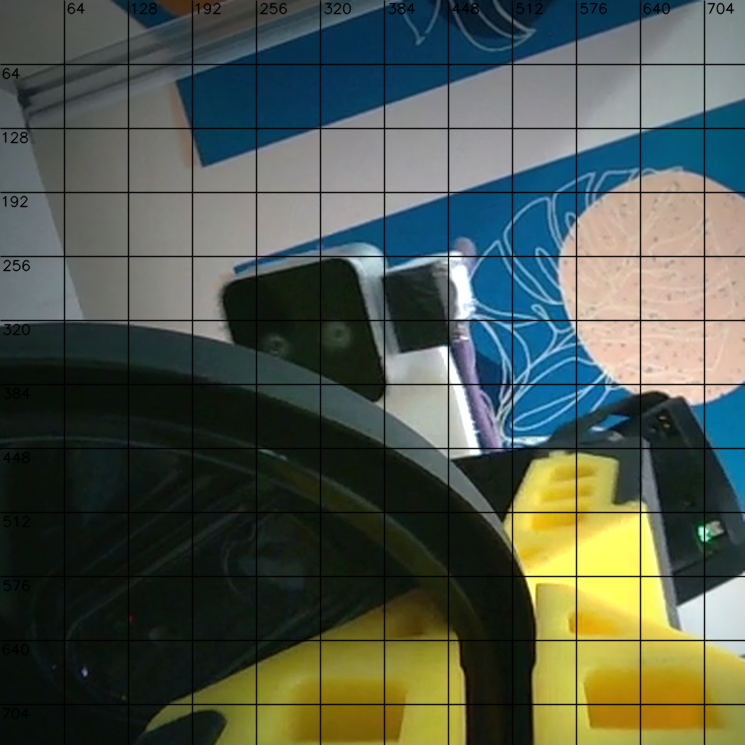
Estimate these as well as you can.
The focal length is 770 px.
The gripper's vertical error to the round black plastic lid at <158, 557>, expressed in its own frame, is 1.4 centimeters up.
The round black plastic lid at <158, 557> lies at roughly 8.4 centimeters from the camera.
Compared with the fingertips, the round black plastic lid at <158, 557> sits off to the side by 3.8 centimeters left.
